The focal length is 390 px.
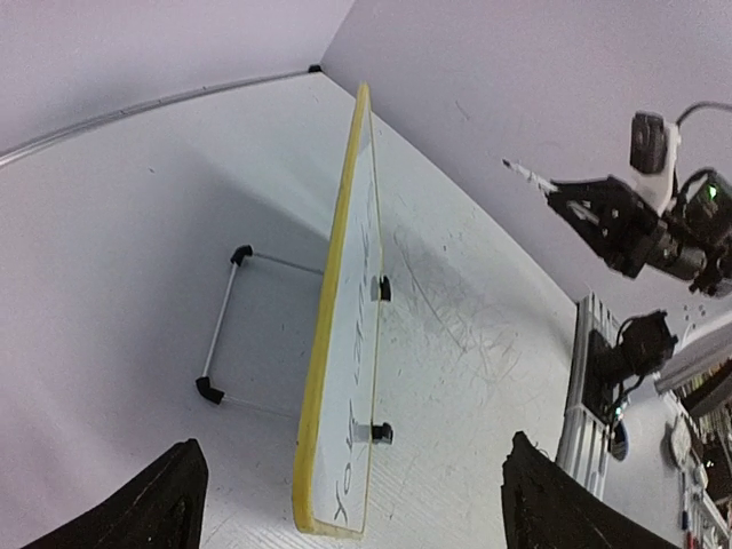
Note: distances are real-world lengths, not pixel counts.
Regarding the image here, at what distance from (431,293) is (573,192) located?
0.745ft

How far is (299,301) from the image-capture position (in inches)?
15.07

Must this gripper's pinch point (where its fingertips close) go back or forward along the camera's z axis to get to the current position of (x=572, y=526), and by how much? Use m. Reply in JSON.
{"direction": "back", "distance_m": 0.038}

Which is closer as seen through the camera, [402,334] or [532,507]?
[532,507]

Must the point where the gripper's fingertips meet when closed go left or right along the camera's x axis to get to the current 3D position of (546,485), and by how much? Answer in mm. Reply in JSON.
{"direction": "right", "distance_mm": 41}

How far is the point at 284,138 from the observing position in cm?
53.0

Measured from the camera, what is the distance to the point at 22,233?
0.873 ft

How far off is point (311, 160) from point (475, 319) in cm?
31.3

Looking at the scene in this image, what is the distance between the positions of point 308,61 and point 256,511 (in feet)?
2.52

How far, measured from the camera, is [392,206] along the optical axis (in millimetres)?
559

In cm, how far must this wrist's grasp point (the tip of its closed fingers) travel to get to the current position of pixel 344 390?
8.0

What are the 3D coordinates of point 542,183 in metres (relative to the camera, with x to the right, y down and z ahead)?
(0.174, -0.078, 0.330)

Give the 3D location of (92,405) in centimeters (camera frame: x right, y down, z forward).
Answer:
(-19.6, 10.2, 23.1)

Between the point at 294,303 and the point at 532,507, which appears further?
the point at 294,303

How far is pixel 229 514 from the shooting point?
0.24 meters

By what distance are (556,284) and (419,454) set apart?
49.8 centimetres

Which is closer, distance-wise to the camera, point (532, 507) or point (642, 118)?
point (532, 507)

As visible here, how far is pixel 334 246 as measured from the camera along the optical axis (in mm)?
166

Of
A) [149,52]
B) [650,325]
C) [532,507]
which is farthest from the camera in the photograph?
[650,325]

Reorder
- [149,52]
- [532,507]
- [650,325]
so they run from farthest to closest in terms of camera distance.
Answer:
[650,325]
[149,52]
[532,507]

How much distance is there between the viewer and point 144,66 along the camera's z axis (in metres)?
0.42

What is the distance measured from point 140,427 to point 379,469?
20.4cm

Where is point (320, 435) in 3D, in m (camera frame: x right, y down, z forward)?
(-0.012, 0.056, 0.122)

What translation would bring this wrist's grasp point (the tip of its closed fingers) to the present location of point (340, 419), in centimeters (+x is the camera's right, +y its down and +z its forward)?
(-0.7, 1.4, 6.8)

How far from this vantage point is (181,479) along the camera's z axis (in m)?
0.08

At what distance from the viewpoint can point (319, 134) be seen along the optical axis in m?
0.58

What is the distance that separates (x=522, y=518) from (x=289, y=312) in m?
0.31
